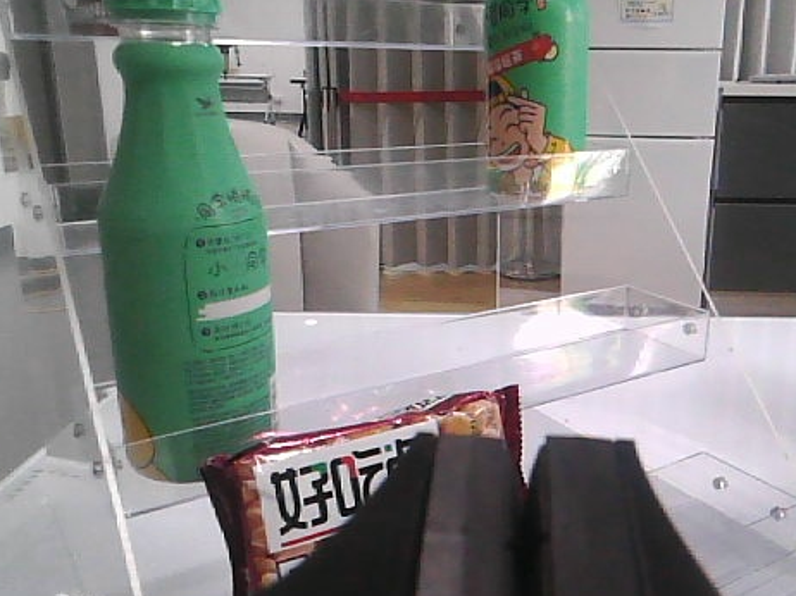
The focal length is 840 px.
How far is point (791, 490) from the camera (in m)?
0.574
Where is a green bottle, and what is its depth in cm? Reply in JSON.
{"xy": [181, 212], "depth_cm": 33.5}
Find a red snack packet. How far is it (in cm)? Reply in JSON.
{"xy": [285, 493], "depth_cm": 33.3}
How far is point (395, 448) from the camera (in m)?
0.360
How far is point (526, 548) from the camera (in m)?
0.091
